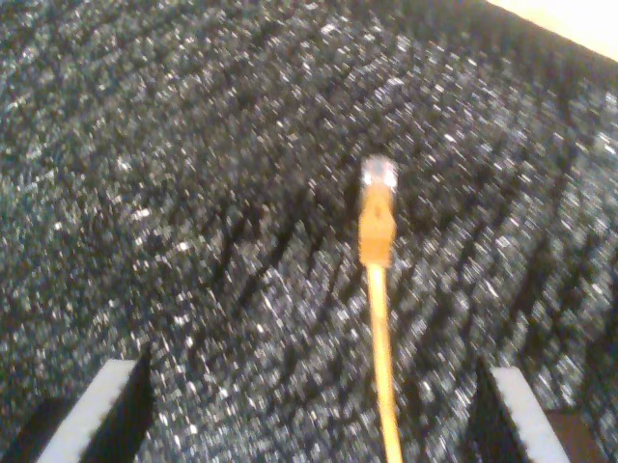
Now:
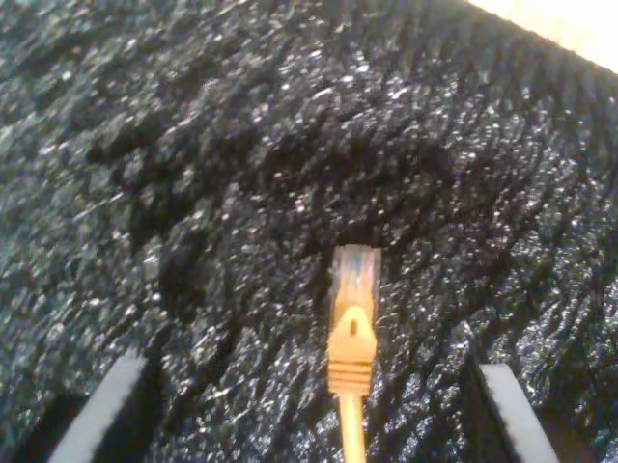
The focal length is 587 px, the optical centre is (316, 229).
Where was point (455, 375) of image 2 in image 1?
[451, 261]
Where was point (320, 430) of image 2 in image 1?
[351, 307]
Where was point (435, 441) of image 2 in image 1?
[438, 316]
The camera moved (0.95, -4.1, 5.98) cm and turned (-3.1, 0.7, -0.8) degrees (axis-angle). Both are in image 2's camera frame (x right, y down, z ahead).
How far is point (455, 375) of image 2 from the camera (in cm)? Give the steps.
Same point in image 1: (451, 261)
Lens distortion: small
Corrected for the turn = (451, 261) rotated by (3.1, -0.7, 0.8) degrees = (443, 231)
Shift in y = 231 − 375 = -144 px
Pixels from centre = 231 − 229 = 2 px
Depth = (focal length × move down − pixels from centre × move ahead) / shift = (587 × (-4.1) − 2 × 5.98) / (-144) = (-2406.7 − 11.96) / (-144) = -2418.66 / (-144) = 16.8 cm
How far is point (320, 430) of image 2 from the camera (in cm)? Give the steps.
Same point in image 1: (351, 307)
Lens distortion: small
Corrected for the turn = (351, 307) rotated by (3.1, -0.7, 0.8) degrees = (343, 275)
Shift in y = 275 − 430 = -155 px
Pixels from centre = 275 − 229 = 46 px
Depth = (focal length × move down − pixels from centre × move ahead) / shift = (587 × (-4.1) − 46 × 5.98) / (-155) = (-2406.7 − 275.08) / (-155) = -2681.78 / (-155) = 17.3 cm
